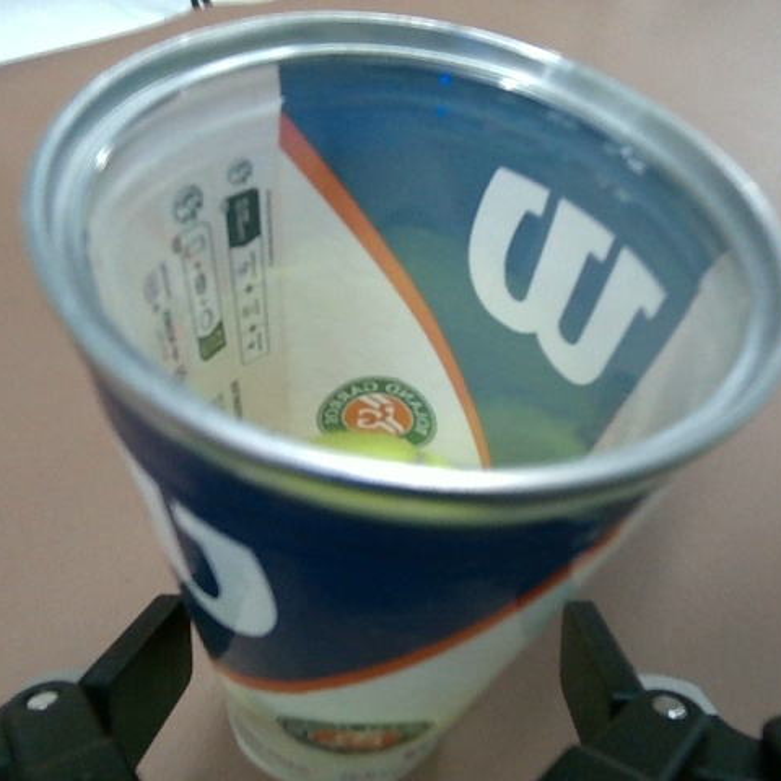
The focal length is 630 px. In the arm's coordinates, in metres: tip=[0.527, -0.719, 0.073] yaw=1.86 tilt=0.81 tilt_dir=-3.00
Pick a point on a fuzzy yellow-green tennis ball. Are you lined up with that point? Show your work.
Fuzzy yellow-green tennis ball: pixel (402, 448)
Going straight down, the gripper lands at: (356, 710)
Error right in the picture ≈ 0.006 m
Error up in the picture ≈ 0.056 m
Picture right, in the arm's axes = (cos(yaw), sin(yaw)) = (cos(1.86), sin(1.86)) = (-0.285, 0.958)
Picture up, in the arm's axes = (-sin(yaw), cos(yaw)) = (-0.958, -0.285)
Move = error right × picture right + error up × picture up = 0.006 × (-0.285, 0.958) + 0.056 × (-0.958, -0.285) = (-0.055, -0.010) m
Target = tip + move = (0.527, -0.719) + (-0.055, -0.010) = (0.472, -0.729) m
Distance to move = √((-0.055)² + (-0.010)²) = 0.056 m
Lined up (within 0.02 m)? 0.056 ≥ 0.02, so no
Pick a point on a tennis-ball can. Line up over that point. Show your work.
Tennis-ball can: pixel (316, 226)
Going straight down, the gripper lands at: (356, 710)
Error right in the picture ≈ -0.023 m
Error up in the picture ≈ 0.069 m
Picture right, in the arm's axes = (cos(yaw), sin(yaw)) = (cos(1.86), sin(1.86)) = (-0.285, 0.958)
Picture up, in the arm's axes = (-sin(yaw), cos(yaw)) = (-0.958, -0.285)
Move = error right × picture right + error up × picture up = -0.023 × (-0.285, 0.958) + 0.069 × (-0.958, -0.285) = (-0.060, -0.042) m
Target = tip + move = (0.527, -0.719) + (-0.060, -0.042) = (0.467, -0.761) m
Distance to move = √((-0.060)² + (-0.042)²) = 0.073 m
Lined up before moving (within 0.02 m)? 0.073 ≥ 0.02, so no
